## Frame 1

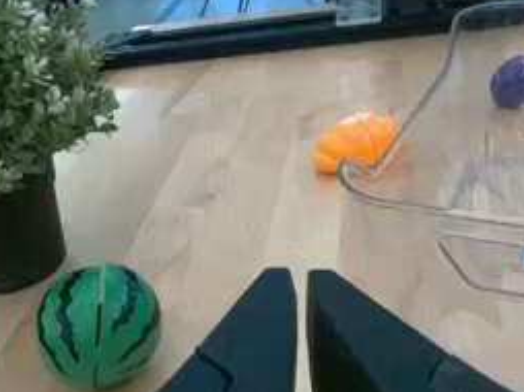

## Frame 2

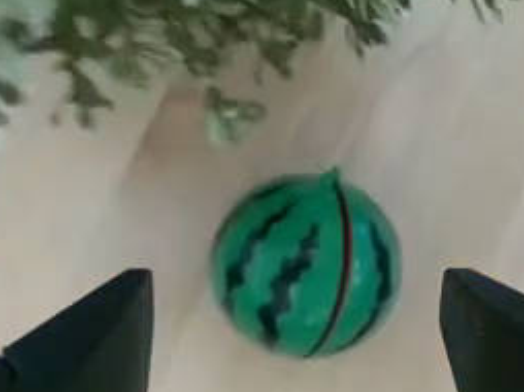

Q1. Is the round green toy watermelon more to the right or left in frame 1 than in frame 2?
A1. Left.

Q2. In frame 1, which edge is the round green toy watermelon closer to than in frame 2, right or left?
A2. Left.

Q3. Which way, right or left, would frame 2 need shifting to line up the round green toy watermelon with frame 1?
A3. Left.

